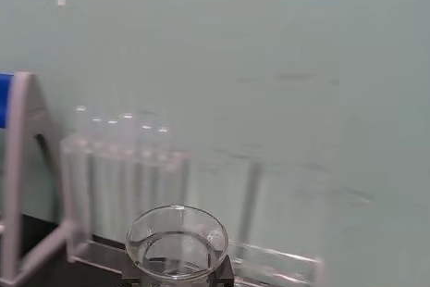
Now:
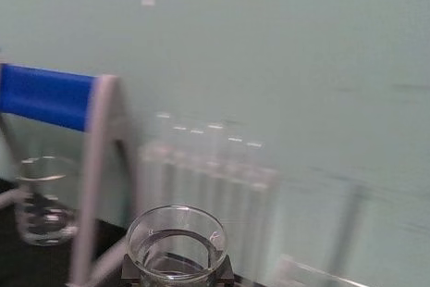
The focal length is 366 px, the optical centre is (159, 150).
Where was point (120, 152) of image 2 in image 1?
[43, 147]
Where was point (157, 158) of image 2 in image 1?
[78, 150]
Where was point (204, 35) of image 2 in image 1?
[115, 34]
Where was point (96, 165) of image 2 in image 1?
[18, 159]
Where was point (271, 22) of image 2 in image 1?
[172, 21]
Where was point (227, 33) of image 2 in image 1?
[136, 32]
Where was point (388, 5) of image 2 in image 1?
[264, 7]
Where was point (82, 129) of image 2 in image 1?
[3, 125]
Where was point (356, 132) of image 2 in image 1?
[249, 116]
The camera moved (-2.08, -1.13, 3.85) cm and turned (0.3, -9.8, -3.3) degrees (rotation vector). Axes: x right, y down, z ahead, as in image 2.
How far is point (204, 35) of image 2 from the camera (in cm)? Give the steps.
Match in image 1: (115, 34)
Lens distortion: small
With the camera's turn undone = (115, 34) rotated by (-0.3, 9.8, 3.3) degrees = (184, 36)
Parallax in x = 184 - 204 = -20 px
Pixels from centre = 184 - 159 = 25 px
Depth = (focal length * move right - pixels from centre * move ahead) / parallax = (366 * (-2.08) - 25 * 3.85) / (-20) = (-761.28 - 96.25) / (-20) = -857.53 / (-20) = 42.9 cm
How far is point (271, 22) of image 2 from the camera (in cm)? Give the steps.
Match in image 1: (172, 21)
Lens distortion: small
With the camera's turn undone = (172, 21) rotated by (-0.3, 9.8, 3.3) degrees = (243, 23)
Parallax in x = 243 - 271 = -28 px
Pixels from centre = 243 - 159 = 84 px
Depth = (focal length * move right - pixels from centre * move ahead) / parallax = (366 * (-2.08) - 84 * 3.85) / (-28) = (-761.28 - 323.4) / (-28) = -1084.68 / (-28) = 38.7 cm
